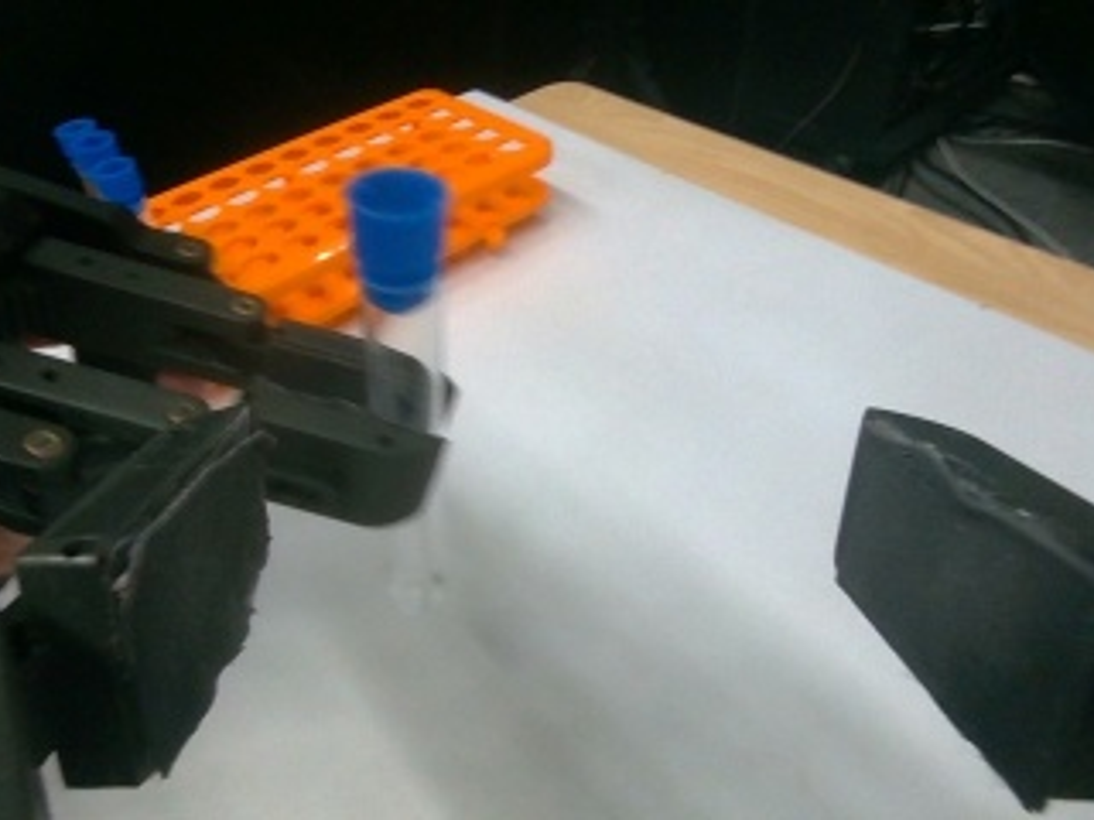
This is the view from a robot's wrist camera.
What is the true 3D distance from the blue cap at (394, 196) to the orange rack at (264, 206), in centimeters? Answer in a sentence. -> The real-world distance between the blue cap at (394, 196) and the orange rack at (264, 206) is approximately 30.4 centimeters.
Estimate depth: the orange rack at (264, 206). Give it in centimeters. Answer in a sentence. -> Relative to the camera, the orange rack at (264, 206) sits at a depth of 39.1 centimeters.
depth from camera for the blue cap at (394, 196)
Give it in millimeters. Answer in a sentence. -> The camera is separated from the blue cap at (394, 196) by 114 millimeters.
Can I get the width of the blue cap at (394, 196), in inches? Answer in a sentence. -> The real width of the blue cap at (394, 196) is roughly 0.5 inches.
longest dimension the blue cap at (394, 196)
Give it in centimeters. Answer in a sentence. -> The longest measurement of the blue cap at (394, 196) is around 2.2 centimeters.
